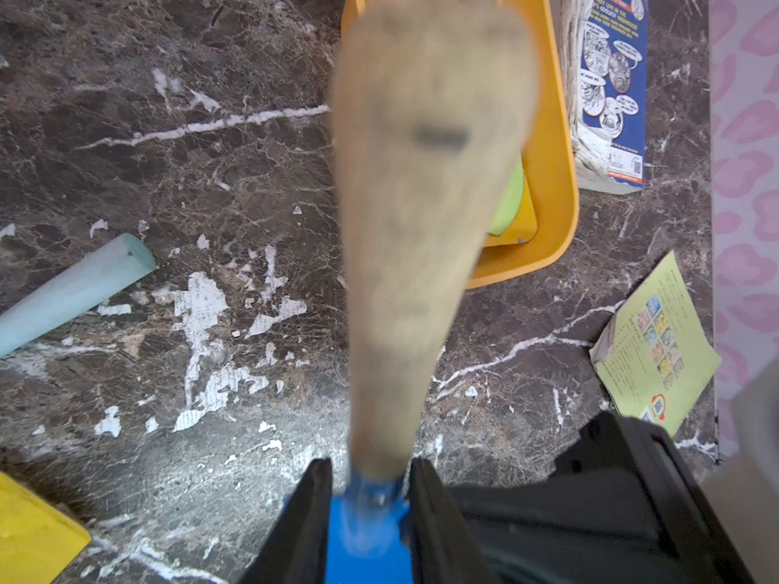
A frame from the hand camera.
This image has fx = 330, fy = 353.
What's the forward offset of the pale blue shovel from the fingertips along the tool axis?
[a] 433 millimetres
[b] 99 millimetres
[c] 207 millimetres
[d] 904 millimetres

b

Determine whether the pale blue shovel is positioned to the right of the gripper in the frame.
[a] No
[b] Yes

a

